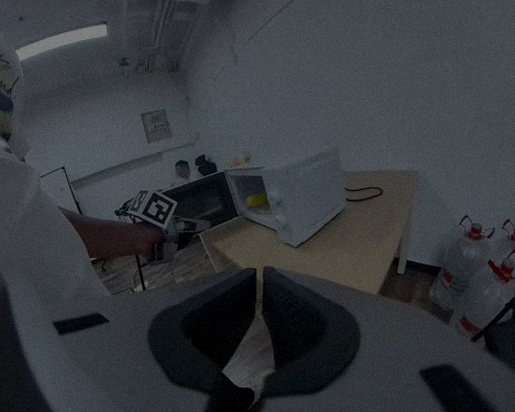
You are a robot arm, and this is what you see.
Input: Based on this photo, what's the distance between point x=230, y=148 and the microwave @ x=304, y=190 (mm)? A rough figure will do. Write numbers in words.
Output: two thousand ten millimetres
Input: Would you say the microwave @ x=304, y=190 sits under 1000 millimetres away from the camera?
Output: yes
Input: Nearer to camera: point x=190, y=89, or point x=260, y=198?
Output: point x=260, y=198
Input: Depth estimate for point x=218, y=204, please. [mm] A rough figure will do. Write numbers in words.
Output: seven hundred ninety-seven millimetres
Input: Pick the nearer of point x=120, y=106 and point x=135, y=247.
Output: point x=135, y=247
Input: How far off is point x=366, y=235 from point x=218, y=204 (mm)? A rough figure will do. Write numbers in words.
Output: six hundred twenty-four millimetres
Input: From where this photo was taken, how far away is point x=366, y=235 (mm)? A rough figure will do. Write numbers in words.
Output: four hundred forty-eight millimetres
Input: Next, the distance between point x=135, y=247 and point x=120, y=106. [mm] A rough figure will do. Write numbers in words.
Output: three thousand four hundred forty-one millimetres
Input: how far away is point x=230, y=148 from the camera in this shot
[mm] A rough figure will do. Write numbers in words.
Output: two thousand two hundred fifty-nine millimetres
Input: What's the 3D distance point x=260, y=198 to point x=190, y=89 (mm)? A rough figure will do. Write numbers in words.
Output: three thousand fifty-one millimetres
